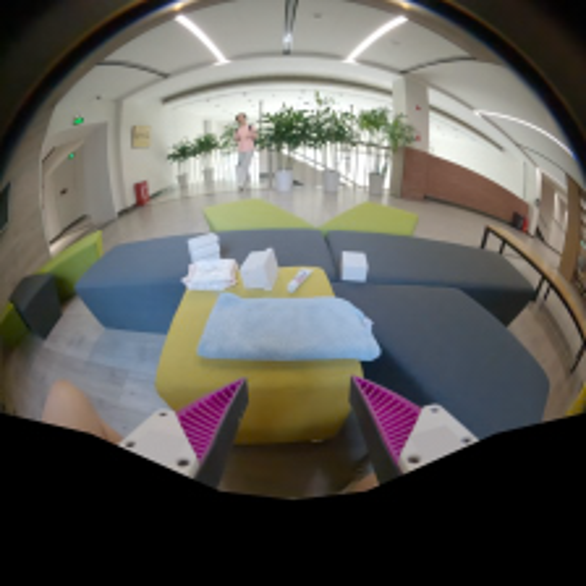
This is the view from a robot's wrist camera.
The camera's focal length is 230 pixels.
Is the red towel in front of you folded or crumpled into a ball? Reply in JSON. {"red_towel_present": false, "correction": "The towel is light blue, not red", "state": "laid flat and folded"}
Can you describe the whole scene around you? You are in a bright indoor lounge with angular padded seats in dark grey, yellow and green. A light blue towel and several white items sit on the furniture ahead of your gripper's jaws, which have magenta ribbed inner surfaces. In the background, a person in a pink top stands near a row of tall potted plants.
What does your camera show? A light blue towel lies on a yellow block-shaped seat or table between your gripper's jaws, with dark grey padded seats around it and a bright, plant-lined hall behind.
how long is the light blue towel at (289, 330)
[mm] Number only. 356
